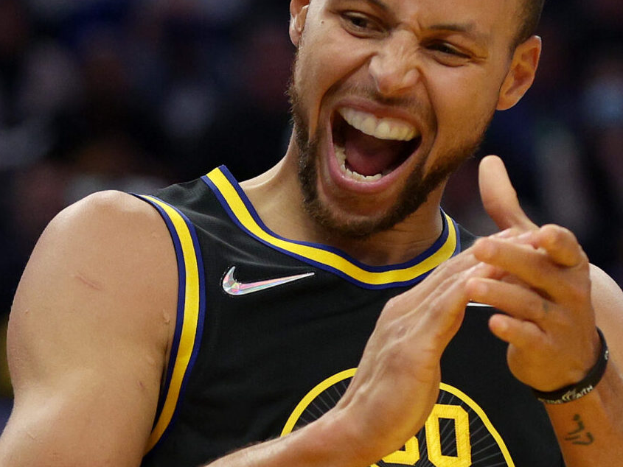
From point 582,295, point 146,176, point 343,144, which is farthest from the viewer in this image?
point 146,176

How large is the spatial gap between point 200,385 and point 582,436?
554 millimetres

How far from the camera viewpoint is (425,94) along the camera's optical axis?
4.85m

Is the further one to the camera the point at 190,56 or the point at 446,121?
the point at 190,56

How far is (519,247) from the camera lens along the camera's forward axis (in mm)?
4174

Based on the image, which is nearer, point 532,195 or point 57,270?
point 57,270

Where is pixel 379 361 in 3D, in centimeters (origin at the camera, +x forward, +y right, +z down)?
(423, 8, 16)

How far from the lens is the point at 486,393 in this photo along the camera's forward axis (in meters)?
4.94

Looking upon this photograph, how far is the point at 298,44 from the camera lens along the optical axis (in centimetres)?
512

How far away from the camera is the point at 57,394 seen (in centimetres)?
448

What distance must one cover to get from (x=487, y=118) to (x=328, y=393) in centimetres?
56

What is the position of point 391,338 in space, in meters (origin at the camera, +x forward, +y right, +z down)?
(4.26, 0.10, 0.13)

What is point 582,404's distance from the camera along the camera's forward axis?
4.43 meters

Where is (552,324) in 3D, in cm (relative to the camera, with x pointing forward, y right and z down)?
(426, 30, 11)

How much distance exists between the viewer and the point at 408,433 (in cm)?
416

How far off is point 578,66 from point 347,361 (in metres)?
16.5

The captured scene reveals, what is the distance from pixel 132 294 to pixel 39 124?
47.7 feet

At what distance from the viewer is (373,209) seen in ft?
16.5

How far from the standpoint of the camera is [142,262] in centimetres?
474

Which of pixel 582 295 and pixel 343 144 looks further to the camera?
pixel 343 144

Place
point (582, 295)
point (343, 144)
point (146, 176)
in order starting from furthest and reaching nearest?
point (146, 176), point (343, 144), point (582, 295)

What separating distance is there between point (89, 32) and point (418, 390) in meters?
15.9

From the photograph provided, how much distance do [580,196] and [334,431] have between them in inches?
571
